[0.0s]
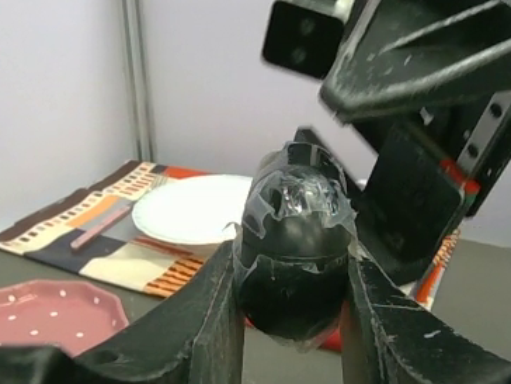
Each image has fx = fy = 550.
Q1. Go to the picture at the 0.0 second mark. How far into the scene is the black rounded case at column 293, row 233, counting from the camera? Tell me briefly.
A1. 112 millimetres from the camera.

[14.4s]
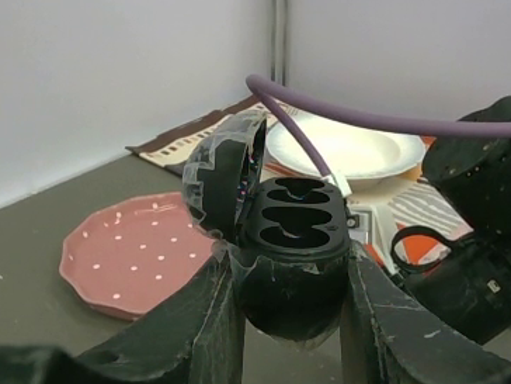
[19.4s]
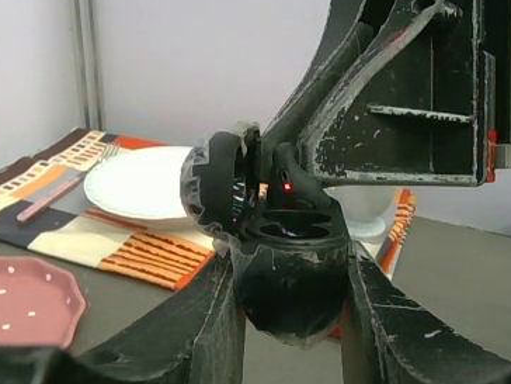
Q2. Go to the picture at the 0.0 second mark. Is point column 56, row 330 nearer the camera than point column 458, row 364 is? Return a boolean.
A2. false

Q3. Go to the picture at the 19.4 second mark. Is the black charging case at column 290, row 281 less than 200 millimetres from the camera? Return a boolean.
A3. true

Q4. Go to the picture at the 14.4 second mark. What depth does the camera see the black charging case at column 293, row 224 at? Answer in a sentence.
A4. The depth is 131 millimetres.

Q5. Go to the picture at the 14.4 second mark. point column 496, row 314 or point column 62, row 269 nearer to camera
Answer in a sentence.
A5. Point column 496, row 314 is closest.

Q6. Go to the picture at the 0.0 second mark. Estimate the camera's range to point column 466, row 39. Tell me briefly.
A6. 180 millimetres from the camera.

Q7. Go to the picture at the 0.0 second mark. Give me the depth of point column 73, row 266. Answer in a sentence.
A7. The depth is 674 millimetres.

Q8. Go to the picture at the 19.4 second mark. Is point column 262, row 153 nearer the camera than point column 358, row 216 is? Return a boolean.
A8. true

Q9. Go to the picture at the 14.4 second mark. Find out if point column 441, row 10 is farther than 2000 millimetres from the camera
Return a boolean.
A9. false

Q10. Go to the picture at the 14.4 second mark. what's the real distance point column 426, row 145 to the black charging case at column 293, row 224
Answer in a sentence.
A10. It comes to 697 millimetres.

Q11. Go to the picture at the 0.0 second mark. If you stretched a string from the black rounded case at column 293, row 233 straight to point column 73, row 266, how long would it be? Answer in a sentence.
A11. I'd say 611 millimetres.

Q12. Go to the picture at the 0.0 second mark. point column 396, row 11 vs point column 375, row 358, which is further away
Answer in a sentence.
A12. The farther one is point column 396, row 11.

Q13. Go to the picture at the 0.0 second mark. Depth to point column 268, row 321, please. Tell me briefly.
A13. About 116 millimetres.

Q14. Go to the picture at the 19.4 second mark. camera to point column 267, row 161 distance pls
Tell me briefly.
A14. Estimated at 153 millimetres.

